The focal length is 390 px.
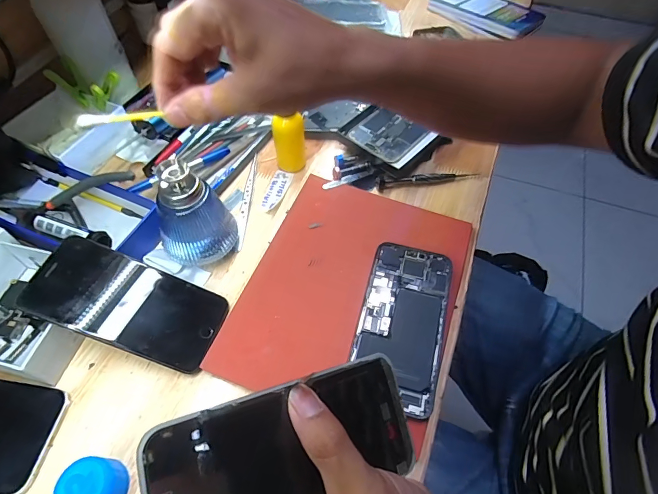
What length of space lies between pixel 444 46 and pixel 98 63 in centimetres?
42.9

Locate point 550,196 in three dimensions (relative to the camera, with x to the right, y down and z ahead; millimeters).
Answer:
(730, -165, 1290)

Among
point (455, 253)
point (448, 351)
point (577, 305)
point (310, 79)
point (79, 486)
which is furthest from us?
point (577, 305)

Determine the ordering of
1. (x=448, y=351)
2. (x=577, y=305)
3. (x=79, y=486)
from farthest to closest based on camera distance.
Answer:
(x=577, y=305)
(x=448, y=351)
(x=79, y=486)

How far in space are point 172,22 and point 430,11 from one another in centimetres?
59.8

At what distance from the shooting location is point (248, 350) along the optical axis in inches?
13.80

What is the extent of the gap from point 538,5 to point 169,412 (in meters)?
1.909

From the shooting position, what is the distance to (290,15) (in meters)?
0.220

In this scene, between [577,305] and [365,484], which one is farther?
[577,305]

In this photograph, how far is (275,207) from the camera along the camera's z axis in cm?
45.0

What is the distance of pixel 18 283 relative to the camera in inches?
15.15

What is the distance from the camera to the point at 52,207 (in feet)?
1.358

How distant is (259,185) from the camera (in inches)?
18.33

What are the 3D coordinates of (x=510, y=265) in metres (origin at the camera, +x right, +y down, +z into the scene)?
(0.451, 0.046, 0.973)

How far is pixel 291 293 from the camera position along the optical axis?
14.91 inches

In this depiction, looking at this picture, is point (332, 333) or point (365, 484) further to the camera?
point (332, 333)

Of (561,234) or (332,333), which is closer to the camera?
(332,333)

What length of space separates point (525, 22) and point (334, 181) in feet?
1.450

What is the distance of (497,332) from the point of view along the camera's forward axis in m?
0.511

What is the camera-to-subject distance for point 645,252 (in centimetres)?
111.9

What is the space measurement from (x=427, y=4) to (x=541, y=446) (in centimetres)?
69.3

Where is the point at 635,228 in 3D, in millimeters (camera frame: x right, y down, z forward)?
(892, -55, 1137)

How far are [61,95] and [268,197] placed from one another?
1.009 feet
